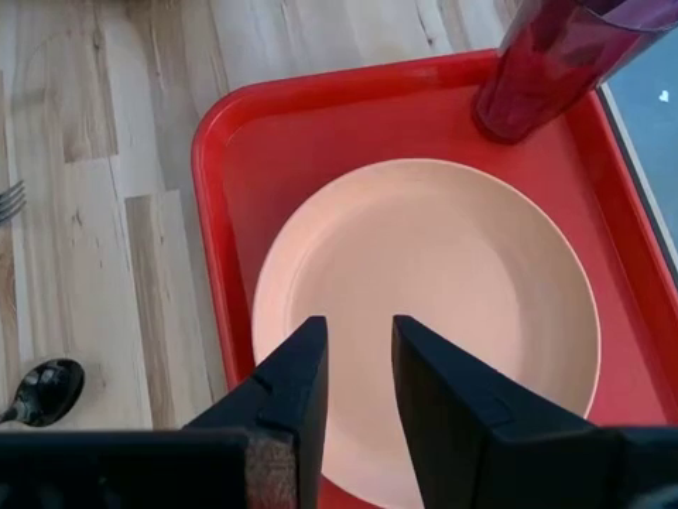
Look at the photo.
- What's the distance between the point at column 651, row 236 and the point at column 180, row 390, in centimetres? Roughly is fine.
- Close to 39 cm.
- In terms of distance to the camera, which is greater: the point at column 353, row 461 or the point at column 314, row 344?
- The point at column 353, row 461, it's more distant.
- Depth of the point at column 180, row 390 minus depth of the point at column 310, row 420, in centimetres? Roughly is fine.
- Roughly 27 cm farther from the camera.
- What's the depth to the point at column 229, row 119, in centimetres? Roughly is fine.
- I'd say 38 cm.
- I'd like the distance from the camera to the point at column 651, row 236. Measure in centimetres. Roughly is fine.
- Close to 38 cm.
- Can you tell if the point at column 384, row 332 is more than 20 cm away from the camera? (yes/no)
- yes
